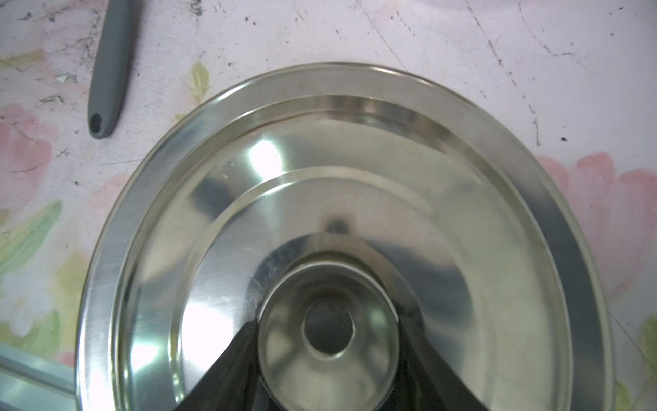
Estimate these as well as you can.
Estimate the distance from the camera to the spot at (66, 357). 0.166 meters.
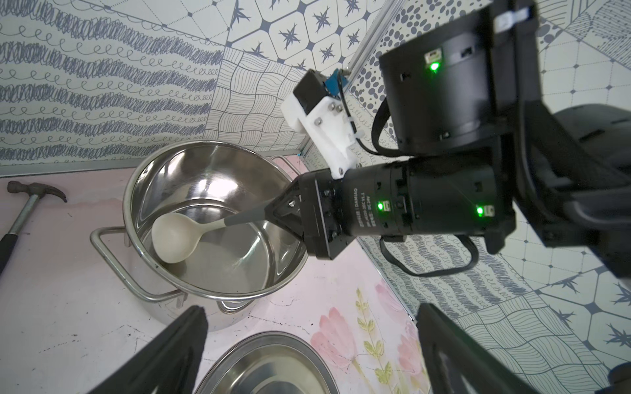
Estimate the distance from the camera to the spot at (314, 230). 0.173 meters.
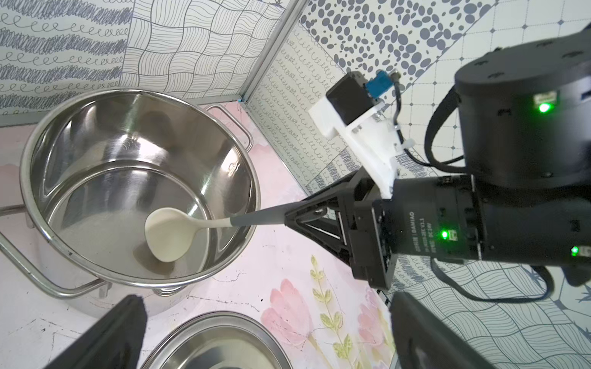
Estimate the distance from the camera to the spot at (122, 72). 0.457 meters.
